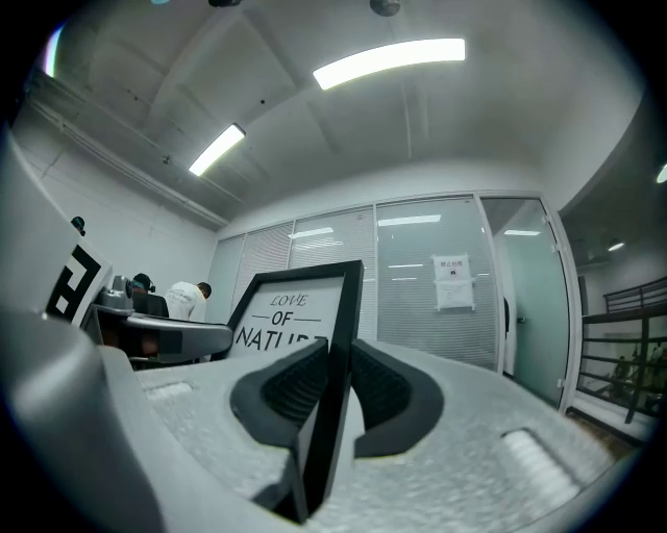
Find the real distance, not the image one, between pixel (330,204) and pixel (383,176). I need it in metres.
0.80
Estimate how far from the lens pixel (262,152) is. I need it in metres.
2.39
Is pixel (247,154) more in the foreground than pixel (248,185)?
yes
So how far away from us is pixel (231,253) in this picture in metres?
2.70
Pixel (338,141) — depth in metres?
2.20
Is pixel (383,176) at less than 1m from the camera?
no
